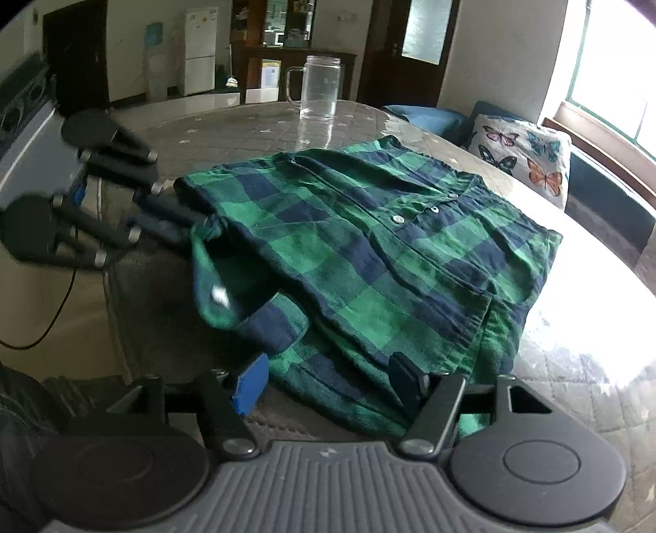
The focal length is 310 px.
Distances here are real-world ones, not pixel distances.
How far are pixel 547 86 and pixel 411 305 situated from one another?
212.1 cm

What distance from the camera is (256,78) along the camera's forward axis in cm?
379.1

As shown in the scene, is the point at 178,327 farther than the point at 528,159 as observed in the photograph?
No

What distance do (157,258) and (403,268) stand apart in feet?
0.72

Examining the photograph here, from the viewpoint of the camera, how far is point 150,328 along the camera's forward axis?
19.4 cm

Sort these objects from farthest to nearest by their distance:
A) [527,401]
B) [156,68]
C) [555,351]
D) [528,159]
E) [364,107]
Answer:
[156,68]
[528,159]
[364,107]
[555,351]
[527,401]

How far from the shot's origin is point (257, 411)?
16.6 centimetres

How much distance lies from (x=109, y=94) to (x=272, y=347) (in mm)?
5264

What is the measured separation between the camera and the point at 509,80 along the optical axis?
1.43 meters

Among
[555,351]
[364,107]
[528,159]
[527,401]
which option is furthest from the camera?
[528,159]

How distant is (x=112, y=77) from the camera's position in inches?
113.03

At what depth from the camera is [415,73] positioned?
84.06 inches

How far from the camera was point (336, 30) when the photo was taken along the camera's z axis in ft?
7.36

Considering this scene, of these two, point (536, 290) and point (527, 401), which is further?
point (536, 290)

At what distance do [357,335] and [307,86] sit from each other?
1.909 feet

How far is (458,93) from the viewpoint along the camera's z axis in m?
1.77

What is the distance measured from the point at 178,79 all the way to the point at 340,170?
4838 millimetres

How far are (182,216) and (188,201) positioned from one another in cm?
10.6

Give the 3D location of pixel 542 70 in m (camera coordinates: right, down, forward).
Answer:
(1.370, -1.380, 1.217)

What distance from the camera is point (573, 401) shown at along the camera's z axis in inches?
7.32

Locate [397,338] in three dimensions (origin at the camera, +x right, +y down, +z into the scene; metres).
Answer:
(0.047, 0.037, 0.205)

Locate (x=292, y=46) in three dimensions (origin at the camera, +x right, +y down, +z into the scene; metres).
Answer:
(-0.373, -2.424, 2.389)

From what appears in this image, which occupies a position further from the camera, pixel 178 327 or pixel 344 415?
pixel 178 327
